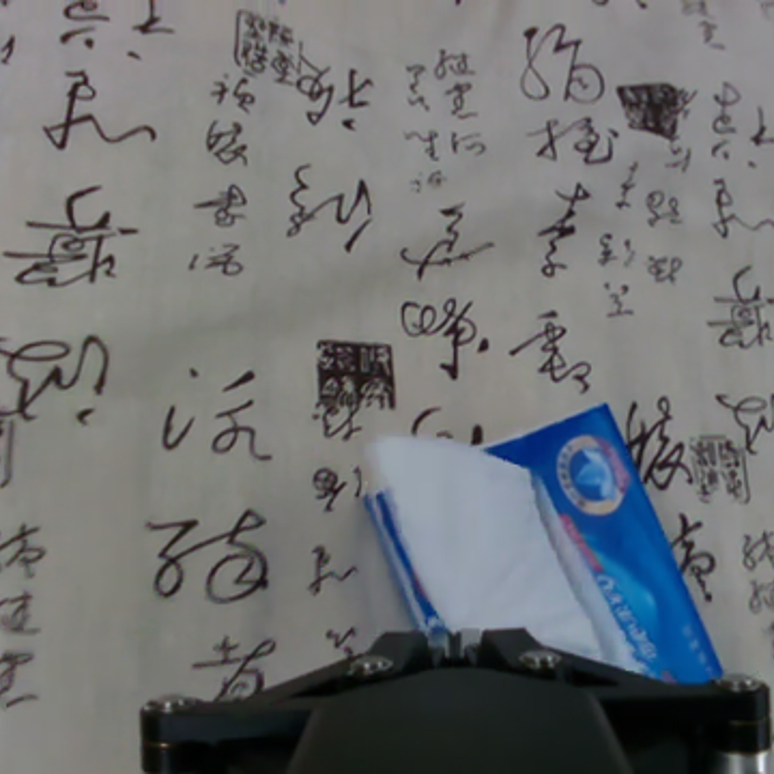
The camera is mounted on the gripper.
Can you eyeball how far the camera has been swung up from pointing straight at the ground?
26°

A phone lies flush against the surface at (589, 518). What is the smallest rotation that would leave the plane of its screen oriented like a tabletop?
8°

